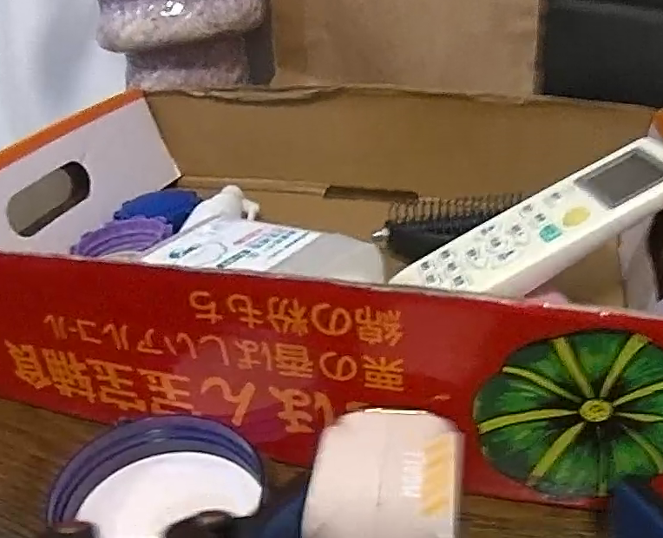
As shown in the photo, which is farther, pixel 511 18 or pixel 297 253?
pixel 511 18

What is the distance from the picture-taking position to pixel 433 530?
122 mm

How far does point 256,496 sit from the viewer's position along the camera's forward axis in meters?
0.18

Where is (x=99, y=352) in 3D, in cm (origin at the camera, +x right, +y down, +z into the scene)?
(-7.6, 2.5, 19.7)

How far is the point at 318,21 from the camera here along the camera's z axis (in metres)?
0.45

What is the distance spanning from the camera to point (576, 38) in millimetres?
329

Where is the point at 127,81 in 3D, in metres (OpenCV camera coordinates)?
(-0.166, -0.148, 0.478)

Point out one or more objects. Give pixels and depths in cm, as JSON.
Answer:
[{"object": "white plug charger", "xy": [382, 513], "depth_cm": 12.7}, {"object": "purple lid", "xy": [165, 487], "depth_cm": 18.7}, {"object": "white remote", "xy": [549, 228], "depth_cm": 22.0}, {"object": "red cardboard box", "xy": [313, 365], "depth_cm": 17.0}]

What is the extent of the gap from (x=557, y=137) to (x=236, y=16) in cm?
24.7

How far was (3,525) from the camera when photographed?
180 millimetres

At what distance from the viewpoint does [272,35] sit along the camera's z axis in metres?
0.48

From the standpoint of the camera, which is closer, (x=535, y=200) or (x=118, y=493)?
(x=118, y=493)

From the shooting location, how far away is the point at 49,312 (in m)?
0.20

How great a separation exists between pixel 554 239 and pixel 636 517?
12.7 centimetres

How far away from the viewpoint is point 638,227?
282 millimetres

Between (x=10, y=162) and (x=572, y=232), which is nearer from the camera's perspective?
(x=572, y=232)

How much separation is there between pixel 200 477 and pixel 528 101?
256mm

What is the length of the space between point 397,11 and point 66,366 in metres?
0.31
